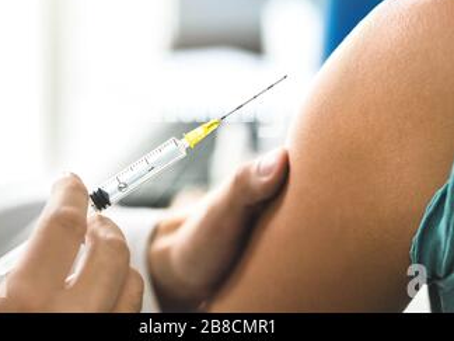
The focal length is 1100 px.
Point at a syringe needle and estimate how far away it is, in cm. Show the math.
Pixel: (251, 98)
Endpoints: (220, 119), (286, 75)
Size in the image = √((286 − 220)² + (119 − 75)²) = 79 px
True size ≈ 2.7 cm
Distance from the camera = focal length × true size ÷ size in the image = 1100 × 2.7 ÷ 79 = 37.6 cm
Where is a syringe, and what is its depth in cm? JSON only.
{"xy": [126, 181], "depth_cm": 36.4}
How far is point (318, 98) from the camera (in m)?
0.362
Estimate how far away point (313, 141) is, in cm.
36.2
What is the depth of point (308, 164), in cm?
36.4
